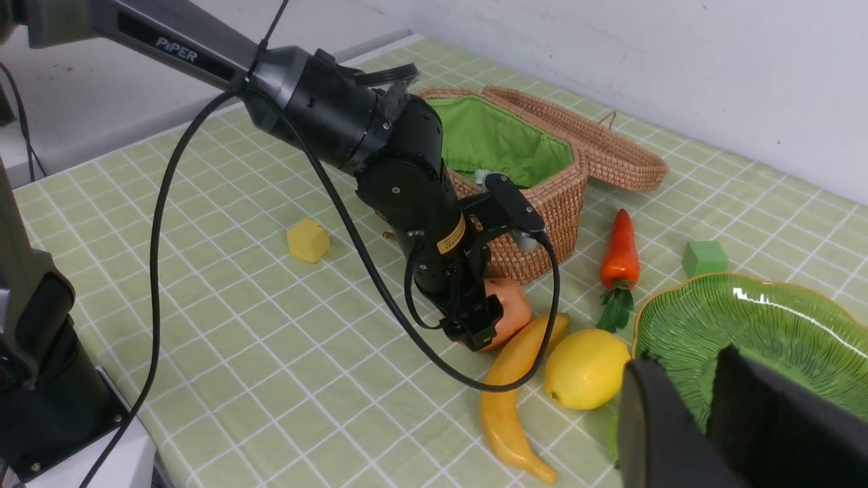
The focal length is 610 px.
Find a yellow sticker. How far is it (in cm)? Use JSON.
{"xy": [450, 241], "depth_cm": 47.4}
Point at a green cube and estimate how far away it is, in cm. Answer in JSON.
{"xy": [703, 259], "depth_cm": 68.4}
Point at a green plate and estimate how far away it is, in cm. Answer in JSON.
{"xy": [788, 327], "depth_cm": 62.7}
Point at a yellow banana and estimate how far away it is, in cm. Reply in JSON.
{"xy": [502, 425], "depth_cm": 53.4}
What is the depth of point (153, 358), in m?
0.59
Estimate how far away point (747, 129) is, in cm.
87.0
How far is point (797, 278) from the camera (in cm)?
70.8
